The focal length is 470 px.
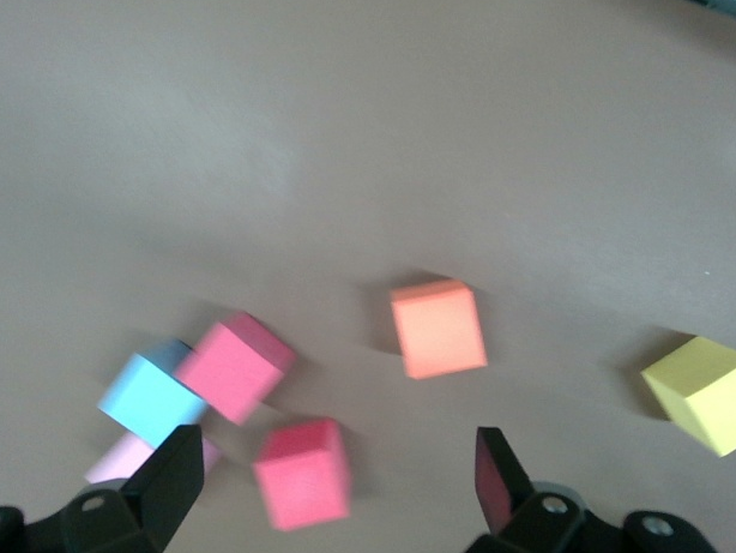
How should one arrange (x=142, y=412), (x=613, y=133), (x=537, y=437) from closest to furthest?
1. (x=142, y=412)
2. (x=613, y=133)
3. (x=537, y=437)

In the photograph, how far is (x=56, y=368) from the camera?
0.434 meters

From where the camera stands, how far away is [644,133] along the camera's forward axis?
0.397 m

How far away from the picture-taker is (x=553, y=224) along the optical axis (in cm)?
40.9

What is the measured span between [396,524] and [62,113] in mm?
486

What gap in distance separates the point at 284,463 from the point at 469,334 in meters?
0.184

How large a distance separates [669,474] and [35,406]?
61.0cm

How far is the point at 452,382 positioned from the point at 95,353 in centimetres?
33.4

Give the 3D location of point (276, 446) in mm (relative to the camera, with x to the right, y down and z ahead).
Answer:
(-80, 149, 405)

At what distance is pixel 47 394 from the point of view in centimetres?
43.8

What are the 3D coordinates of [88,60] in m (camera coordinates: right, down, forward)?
(-0.240, -0.185, 0.396)

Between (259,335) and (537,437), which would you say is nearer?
(259,335)

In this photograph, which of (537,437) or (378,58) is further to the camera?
(537,437)

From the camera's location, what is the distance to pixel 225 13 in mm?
389

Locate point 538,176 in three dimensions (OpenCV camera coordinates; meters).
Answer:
(0.149, -0.087, 0.404)

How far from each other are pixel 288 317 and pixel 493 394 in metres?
0.203

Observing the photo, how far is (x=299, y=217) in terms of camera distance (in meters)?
0.412

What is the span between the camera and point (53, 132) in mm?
404

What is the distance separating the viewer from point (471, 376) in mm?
429

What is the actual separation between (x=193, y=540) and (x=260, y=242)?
0.305 m

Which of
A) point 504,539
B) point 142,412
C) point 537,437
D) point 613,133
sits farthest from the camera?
point 537,437

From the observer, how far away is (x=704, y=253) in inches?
16.18

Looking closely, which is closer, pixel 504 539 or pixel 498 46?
pixel 504 539
